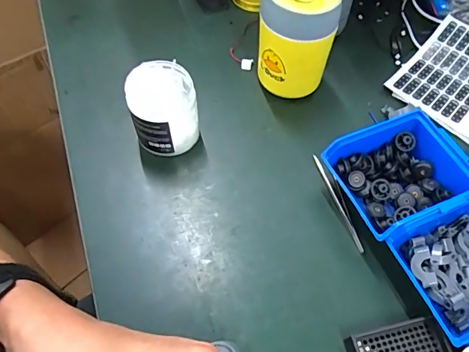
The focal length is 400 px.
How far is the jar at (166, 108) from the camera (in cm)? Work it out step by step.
Endpoints: (161, 60), (162, 156)
True size ≈ 11.1 cm
Size in pixels = √((162 - 161)² + (156 - 60)²) = 96 px
Depth = focal length × true size / size in pixels = 400 × 11.1 / 96 = 46.2 cm
